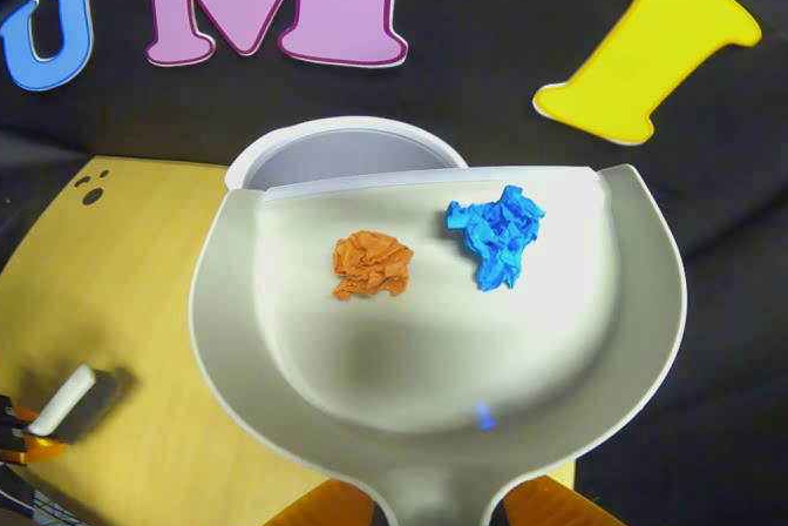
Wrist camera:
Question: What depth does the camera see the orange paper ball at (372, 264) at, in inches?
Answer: Maybe 6.9 in.

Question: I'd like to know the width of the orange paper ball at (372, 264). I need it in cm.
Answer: Something like 3.7 cm.

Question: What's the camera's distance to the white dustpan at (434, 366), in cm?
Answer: 16.3 cm or so.

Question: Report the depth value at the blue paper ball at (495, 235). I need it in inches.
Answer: It's roughly 6.7 in from the lens.

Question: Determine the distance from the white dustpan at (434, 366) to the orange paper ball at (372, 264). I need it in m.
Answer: Roughly 0.061 m in a straight line.

